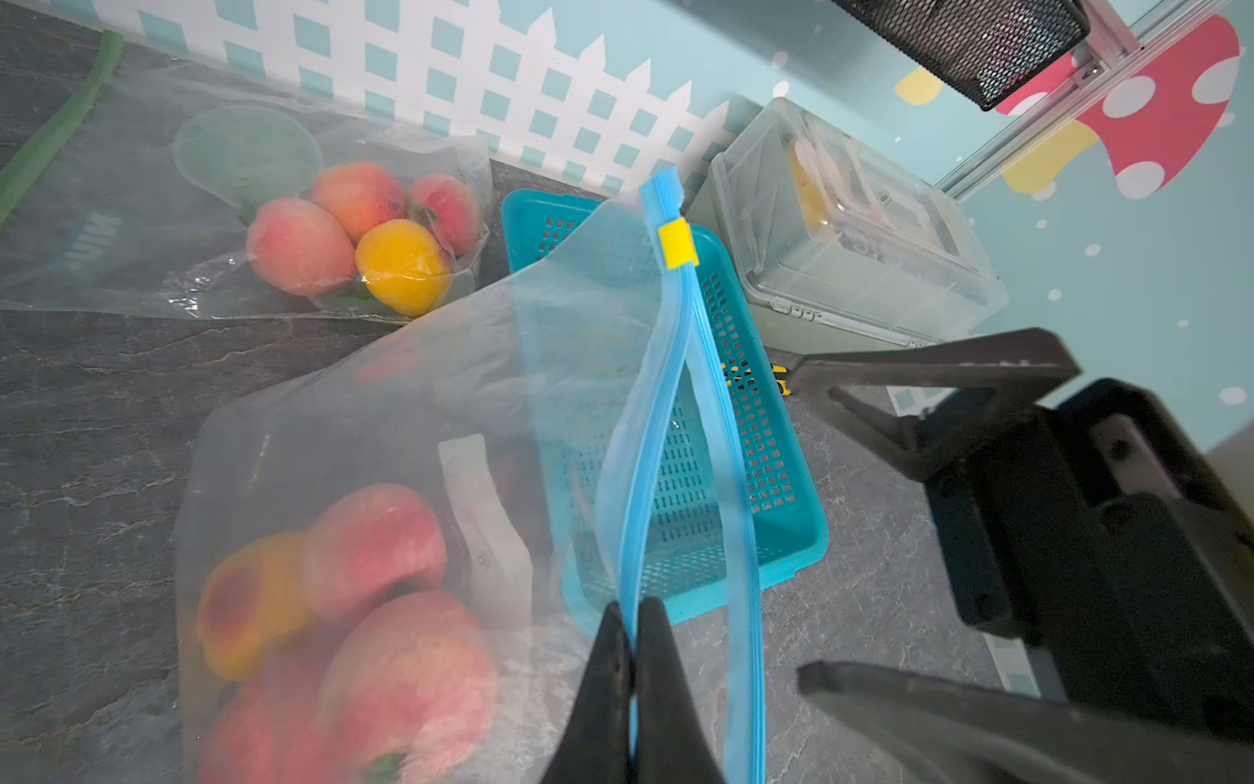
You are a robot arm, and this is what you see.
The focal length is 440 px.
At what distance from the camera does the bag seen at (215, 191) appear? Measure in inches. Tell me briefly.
Approximately 14.6 inches.
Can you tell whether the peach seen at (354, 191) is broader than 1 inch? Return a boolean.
True
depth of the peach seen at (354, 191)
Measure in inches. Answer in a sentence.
Its depth is about 14.7 inches.
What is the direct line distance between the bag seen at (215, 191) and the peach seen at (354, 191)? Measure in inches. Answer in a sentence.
That's roughly 4.6 inches.
